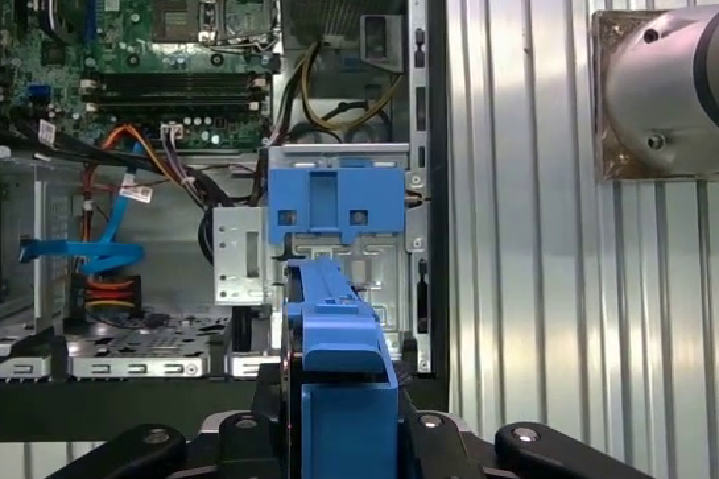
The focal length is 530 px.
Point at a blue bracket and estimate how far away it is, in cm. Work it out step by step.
Pixel: (352, 199)
Endpoints: (269, 201), (404, 201)
Apparent size = 404 - 269 = 135 px
Physical size ~ 8.0 cm
Depth = focal length * physical size / apparent size = 530 * 8.0 / 135 = 31.4 cm
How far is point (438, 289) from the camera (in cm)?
31.3
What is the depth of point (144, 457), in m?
0.100
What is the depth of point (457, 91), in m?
0.492
